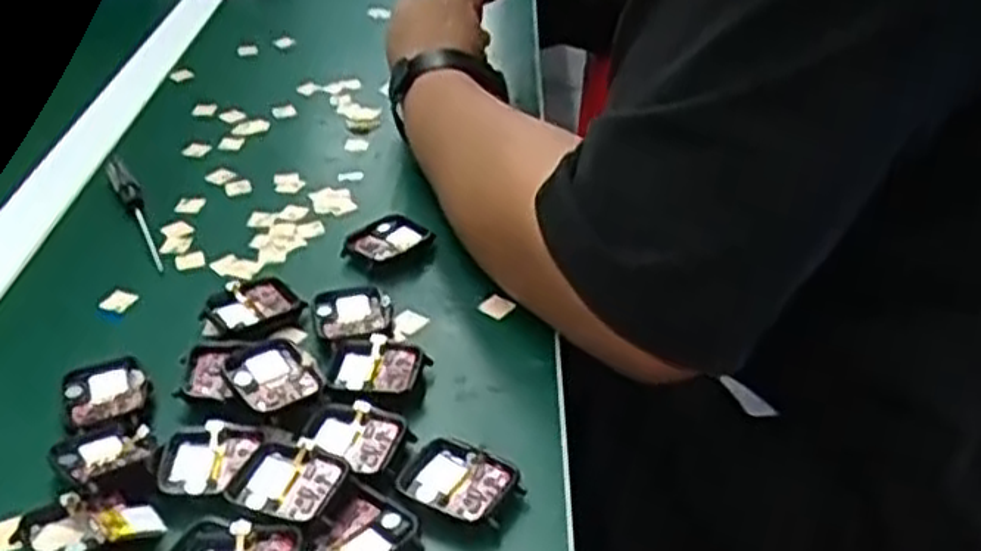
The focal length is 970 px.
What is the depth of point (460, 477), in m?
0.386
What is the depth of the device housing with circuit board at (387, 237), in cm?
54.8
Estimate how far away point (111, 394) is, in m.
0.442
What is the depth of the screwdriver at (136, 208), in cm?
59.3
